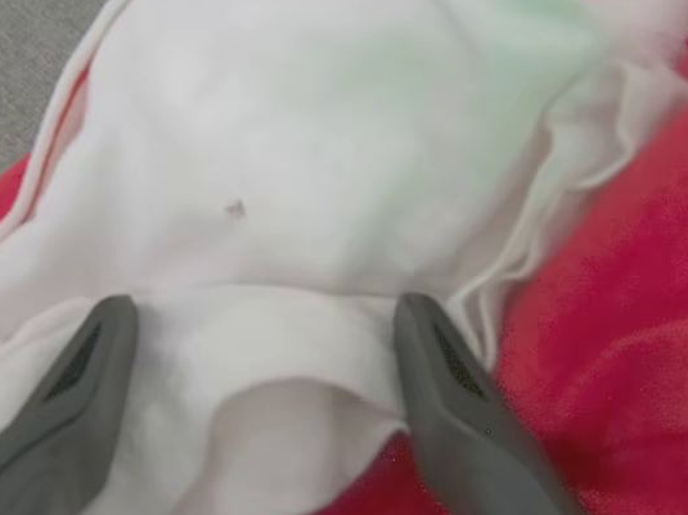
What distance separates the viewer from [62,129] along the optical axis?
10.8cm

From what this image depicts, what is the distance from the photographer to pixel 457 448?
8.0 centimetres

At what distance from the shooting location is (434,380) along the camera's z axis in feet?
0.29

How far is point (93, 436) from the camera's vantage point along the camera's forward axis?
0.08 meters

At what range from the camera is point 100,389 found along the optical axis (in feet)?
0.26
